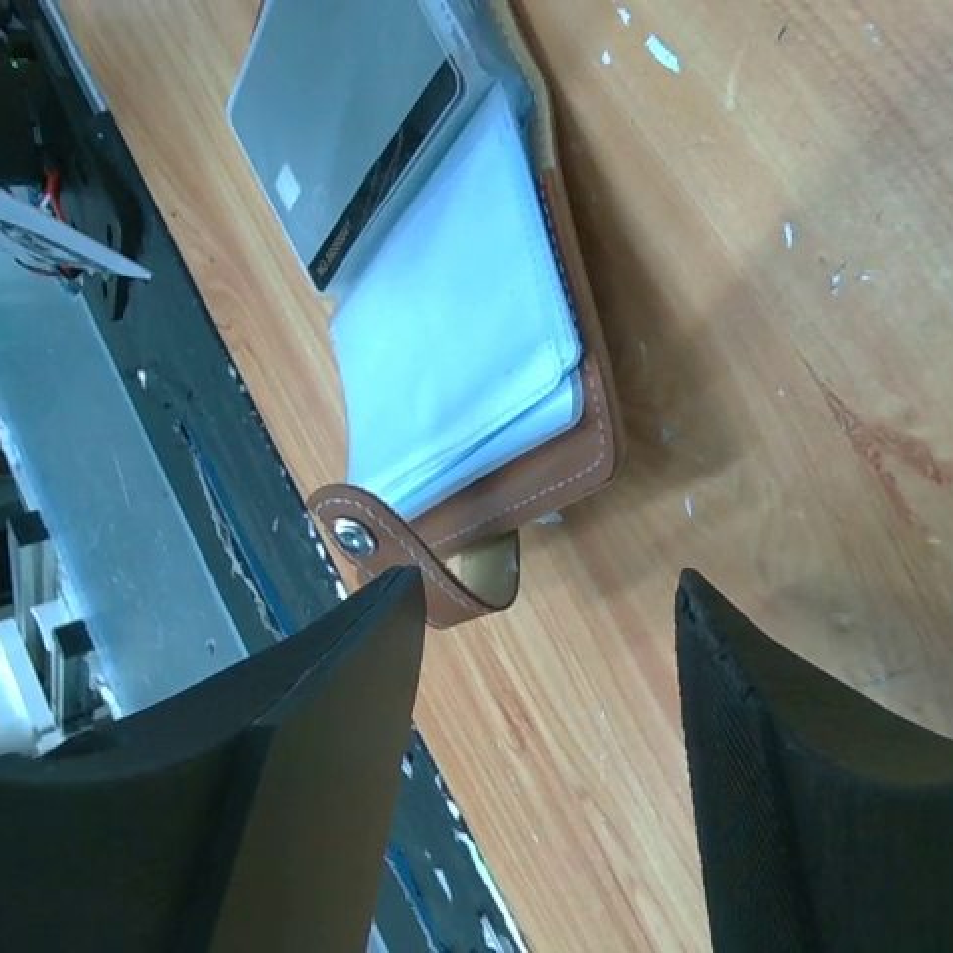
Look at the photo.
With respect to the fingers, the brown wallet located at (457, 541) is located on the left.
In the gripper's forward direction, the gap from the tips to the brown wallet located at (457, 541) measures 0.021 metres.
